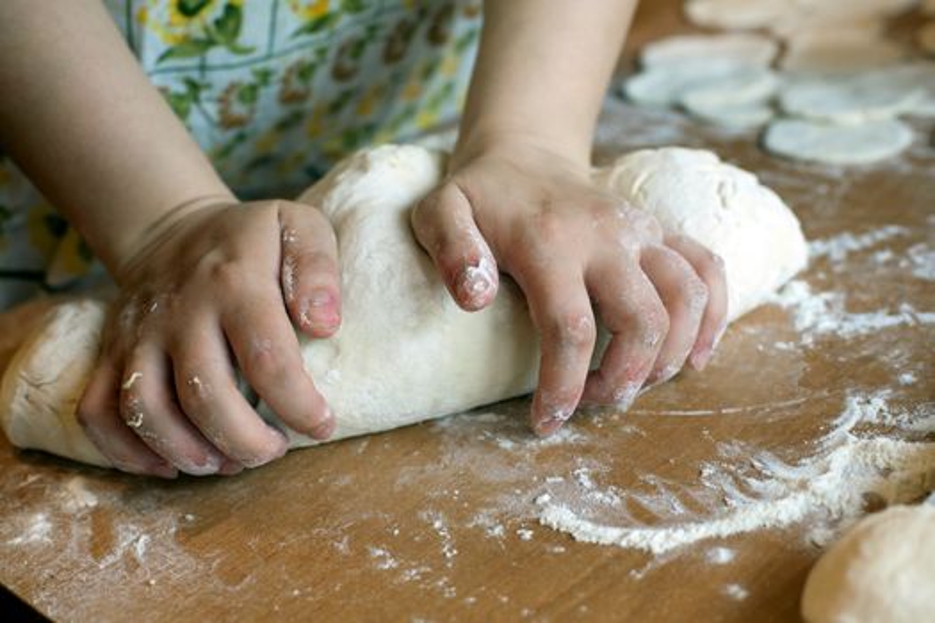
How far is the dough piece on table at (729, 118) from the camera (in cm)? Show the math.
Edges: (691, 115), (772, 110)
Real size ≈ 3.8 cm
Size in the image = sqrt((772 - 691)^2 + (115 - 110)^2) = 81 px
Focal length ≈ 1330 px
Depth = focal length * real size / size in the image = 1330 * 3.8 / 81 = 62.4 cm
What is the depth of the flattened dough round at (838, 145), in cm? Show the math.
Edges: (762, 141), (911, 141)
Real size ≈ 6.6 cm
Size in the image = 911 - 762 = 149 px
Depth = focal length * real size / size in the image = 1330 * 6.6 / 149 = 58.9 cm
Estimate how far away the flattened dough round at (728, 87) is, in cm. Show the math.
Edges: (677, 100), (777, 80)
Real size ≈ 5.0 cm
Size in the image = sqrt((777 - 677)^2 + (100 - 80)^2) = 102 px
Depth = focal length * real size / size in the image = 1330 * 5.0 / 102 = 65.2 cm
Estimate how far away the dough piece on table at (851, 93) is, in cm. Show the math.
Edges: (779, 106), (925, 88)
Real size ≈ 6.9 cm
Size in the image = sqrt((925 - 779)^2 + (106 - 88)^2) = 147 px
Depth = focal length * real size / size in the image = 1330 * 6.9 / 147 = 62.4 cm
